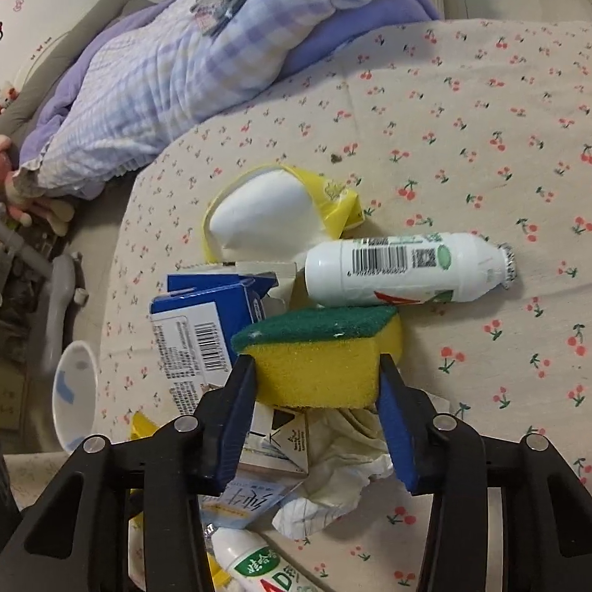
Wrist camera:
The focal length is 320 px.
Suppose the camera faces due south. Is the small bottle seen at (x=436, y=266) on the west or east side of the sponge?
west
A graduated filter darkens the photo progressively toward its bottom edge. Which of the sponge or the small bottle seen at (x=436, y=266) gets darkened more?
the sponge
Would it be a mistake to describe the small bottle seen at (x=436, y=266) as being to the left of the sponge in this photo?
yes
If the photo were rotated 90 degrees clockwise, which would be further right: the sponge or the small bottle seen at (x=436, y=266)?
the small bottle
